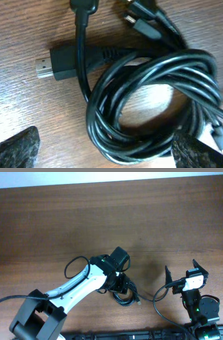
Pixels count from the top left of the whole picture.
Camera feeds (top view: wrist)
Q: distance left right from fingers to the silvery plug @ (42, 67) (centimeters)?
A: 4cm left.
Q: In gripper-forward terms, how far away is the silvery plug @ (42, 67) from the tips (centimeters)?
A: 2cm.
